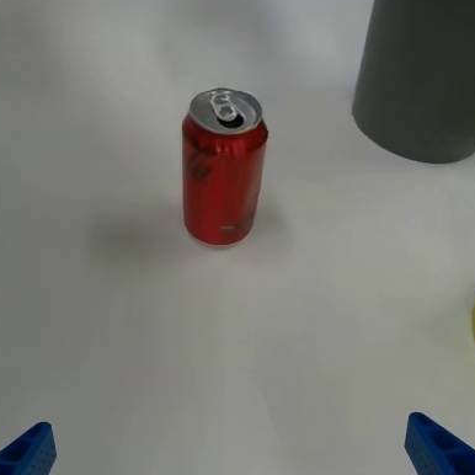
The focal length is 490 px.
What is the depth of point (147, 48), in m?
0.63
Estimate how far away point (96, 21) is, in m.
0.66
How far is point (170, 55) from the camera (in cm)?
62.7
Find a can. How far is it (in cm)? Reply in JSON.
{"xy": [224, 144], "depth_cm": 34.5}
